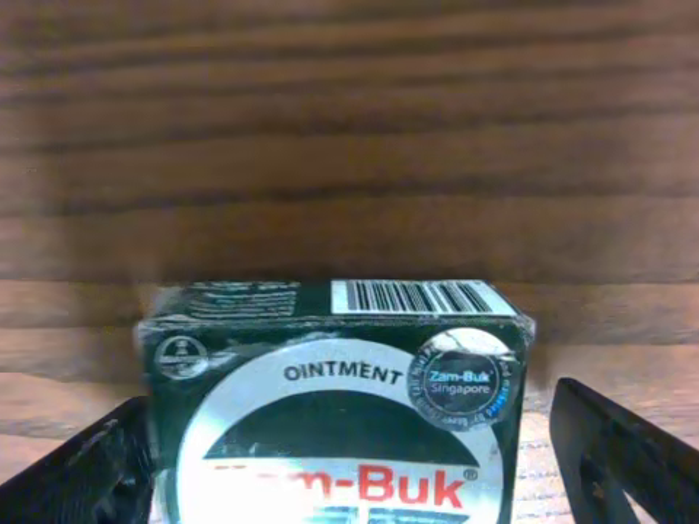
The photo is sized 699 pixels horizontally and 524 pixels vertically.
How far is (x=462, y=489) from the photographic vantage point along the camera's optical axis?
77 mm

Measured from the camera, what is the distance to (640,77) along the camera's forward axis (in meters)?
0.089

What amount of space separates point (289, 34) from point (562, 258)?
2.73 inches

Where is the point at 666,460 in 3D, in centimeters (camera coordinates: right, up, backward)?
(4.2, -2.7, -6.3)

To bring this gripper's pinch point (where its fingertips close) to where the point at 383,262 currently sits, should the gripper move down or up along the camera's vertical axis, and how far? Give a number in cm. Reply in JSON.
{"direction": "up", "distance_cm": 3.4}

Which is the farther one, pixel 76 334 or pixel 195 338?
pixel 76 334

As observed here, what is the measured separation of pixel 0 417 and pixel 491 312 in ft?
0.351

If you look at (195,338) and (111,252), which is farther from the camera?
(111,252)

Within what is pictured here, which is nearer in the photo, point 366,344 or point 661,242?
point 366,344

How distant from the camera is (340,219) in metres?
0.094

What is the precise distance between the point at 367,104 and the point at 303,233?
0.091ft

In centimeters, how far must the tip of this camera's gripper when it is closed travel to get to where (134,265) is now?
5.4

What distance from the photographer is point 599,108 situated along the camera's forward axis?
0.090 metres

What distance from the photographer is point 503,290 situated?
9.9 centimetres

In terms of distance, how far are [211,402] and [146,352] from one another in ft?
0.042

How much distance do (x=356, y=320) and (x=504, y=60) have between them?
2.22 inches

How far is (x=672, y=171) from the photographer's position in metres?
0.094

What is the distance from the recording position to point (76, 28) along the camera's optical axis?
0.085 meters

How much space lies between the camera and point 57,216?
93 mm

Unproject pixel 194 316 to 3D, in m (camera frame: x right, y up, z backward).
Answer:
(-0.025, -0.009, -0.075)

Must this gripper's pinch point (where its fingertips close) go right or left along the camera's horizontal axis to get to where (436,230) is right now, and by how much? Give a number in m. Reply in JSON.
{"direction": "right", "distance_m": 0.019}

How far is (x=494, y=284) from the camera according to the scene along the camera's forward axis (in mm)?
98

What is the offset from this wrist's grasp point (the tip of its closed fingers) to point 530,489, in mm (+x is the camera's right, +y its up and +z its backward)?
(44, -19, -16)

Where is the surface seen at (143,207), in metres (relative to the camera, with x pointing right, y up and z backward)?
(-0.041, 0.011, -0.093)

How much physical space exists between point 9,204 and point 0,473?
63 millimetres
